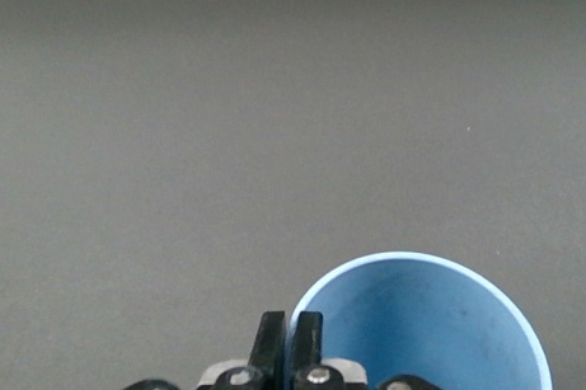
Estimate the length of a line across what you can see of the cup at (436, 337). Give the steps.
Real size: about 7.8 cm
Endpoints: (297, 305), (548, 364)
Apparent size = sqrt((548 - 297)^2 + (364 - 305)^2) = 258 px
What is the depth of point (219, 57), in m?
0.365
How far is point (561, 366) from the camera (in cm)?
27.3
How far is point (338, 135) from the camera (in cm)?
33.6
